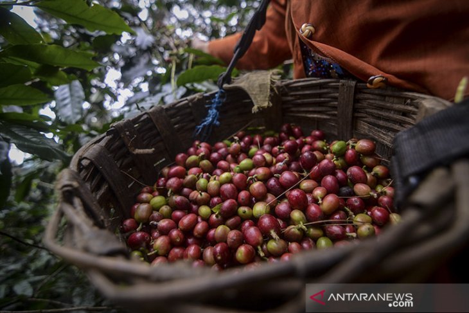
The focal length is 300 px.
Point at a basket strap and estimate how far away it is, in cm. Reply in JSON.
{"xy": [111, 176], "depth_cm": 25.9}
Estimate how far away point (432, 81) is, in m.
0.220
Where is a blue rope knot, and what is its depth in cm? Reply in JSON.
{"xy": [211, 116], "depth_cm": 33.2}
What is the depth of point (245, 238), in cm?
24.0
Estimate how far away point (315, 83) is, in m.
0.310
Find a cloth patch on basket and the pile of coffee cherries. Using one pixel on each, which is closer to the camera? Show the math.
Cloth patch on basket: pixel (257, 87), depth ≈ 32.8 cm
Pile of coffee cherries: pixel (261, 199), depth ≈ 27.1 cm
Comparison: 27.1 < 32.8
Closer: pile of coffee cherries
